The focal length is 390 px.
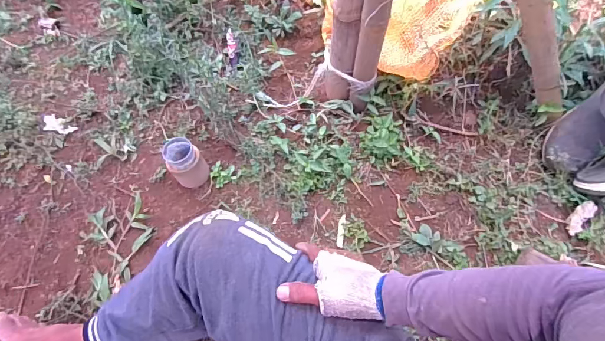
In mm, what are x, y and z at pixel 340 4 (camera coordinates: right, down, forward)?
(72, -314, 730)

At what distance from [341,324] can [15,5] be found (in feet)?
4.68

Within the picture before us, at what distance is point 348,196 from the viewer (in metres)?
0.87

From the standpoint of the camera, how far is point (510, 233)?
80.5cm

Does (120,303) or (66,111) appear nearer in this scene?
(120,303)

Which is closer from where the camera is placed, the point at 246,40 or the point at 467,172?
the point at 467,172

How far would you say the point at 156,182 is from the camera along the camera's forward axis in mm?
923

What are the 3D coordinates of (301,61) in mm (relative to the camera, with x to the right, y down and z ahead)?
(-4, -292, 1030)

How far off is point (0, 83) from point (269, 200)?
850 millimetres

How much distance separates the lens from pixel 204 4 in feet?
3.50

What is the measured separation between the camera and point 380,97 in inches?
36.88

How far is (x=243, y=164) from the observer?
0.91 m

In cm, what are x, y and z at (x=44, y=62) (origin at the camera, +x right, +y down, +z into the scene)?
(-75.2, -31.4, 112.6)

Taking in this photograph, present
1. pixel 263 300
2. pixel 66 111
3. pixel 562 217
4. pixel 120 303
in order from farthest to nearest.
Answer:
pixel 66 111 > pixel 562 217 > pixel 120 303 > pixel 263 300

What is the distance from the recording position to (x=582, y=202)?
80.7 centimetres

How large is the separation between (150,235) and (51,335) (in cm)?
25.6

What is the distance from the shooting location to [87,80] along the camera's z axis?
1.08 meters

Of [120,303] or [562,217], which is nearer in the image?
[120,303]

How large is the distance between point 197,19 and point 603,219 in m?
1.09

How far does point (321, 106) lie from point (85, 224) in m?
0.61

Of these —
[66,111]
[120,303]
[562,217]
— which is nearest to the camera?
[120,303]

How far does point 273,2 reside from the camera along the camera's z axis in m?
1.00

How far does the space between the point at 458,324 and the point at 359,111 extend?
0.63 metres
